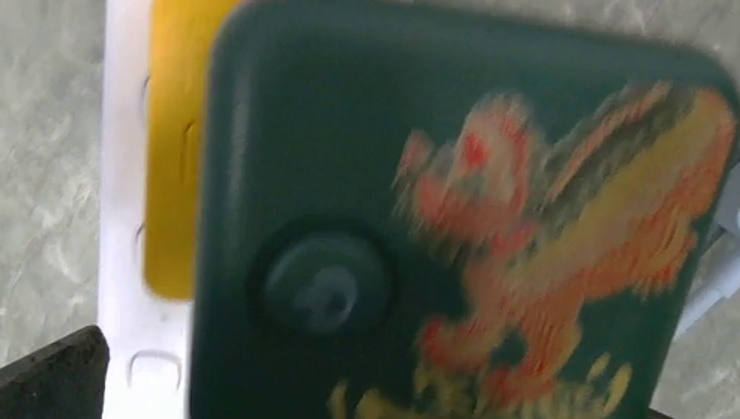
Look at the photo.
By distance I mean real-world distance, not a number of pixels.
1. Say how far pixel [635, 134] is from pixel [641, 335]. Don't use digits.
two centimetres
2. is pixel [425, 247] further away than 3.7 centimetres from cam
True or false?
true
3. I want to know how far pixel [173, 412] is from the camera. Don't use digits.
twenty centimetres
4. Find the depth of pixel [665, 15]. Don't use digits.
twenty-one centimetres
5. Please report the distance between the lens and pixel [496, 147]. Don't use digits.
six centimetres
